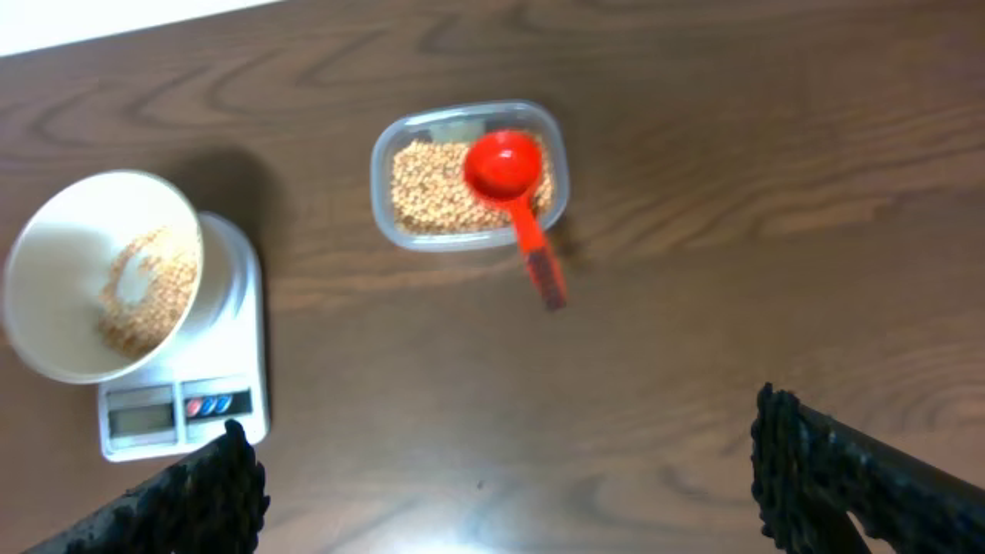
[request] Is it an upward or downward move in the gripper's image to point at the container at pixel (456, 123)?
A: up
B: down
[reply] A
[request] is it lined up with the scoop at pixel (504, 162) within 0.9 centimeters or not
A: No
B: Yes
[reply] A
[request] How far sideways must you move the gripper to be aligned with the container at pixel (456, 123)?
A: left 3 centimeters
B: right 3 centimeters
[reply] A
